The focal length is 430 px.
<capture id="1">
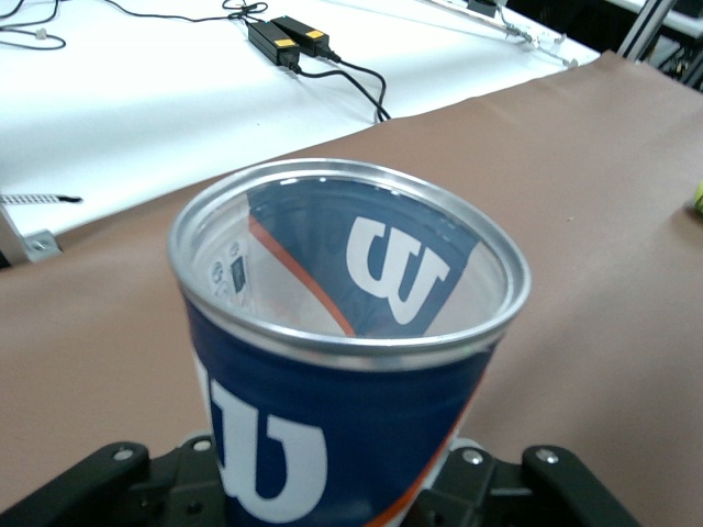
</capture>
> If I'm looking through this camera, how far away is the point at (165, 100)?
57.6 cm.
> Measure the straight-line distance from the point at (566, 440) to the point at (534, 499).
28.6 cm.
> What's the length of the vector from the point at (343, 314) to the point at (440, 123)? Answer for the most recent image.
54.7 cm.
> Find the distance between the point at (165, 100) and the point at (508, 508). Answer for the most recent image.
62.8 cm.
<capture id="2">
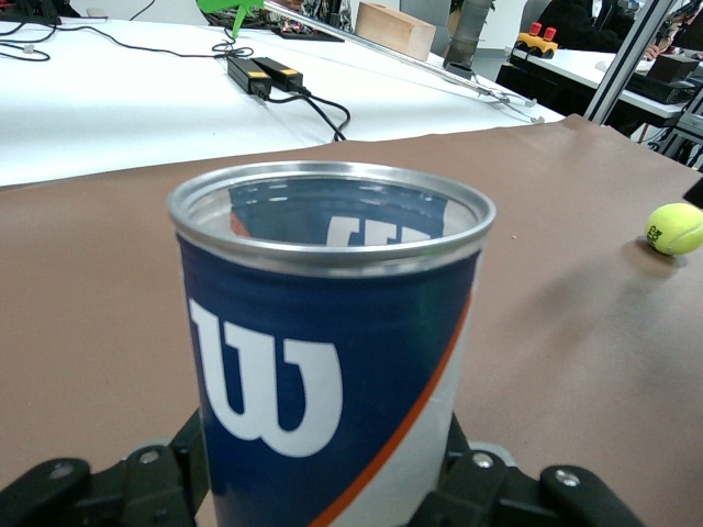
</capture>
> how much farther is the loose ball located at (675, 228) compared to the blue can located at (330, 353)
44.2 cm.
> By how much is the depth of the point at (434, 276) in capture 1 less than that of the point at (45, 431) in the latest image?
10.6 cm.
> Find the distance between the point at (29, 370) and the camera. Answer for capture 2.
26.7 cm.
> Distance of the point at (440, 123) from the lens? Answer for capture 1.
63.2 cm.
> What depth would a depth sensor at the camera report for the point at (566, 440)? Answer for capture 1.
33.7 cm.
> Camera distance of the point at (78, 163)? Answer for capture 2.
46.6 cm.
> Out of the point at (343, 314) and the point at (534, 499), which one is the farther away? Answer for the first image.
The point at (343, 314).
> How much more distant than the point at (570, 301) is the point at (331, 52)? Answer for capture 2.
61.4 cm.
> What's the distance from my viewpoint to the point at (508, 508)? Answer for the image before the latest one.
9.9 cm.
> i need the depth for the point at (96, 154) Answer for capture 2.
48.6 cm.
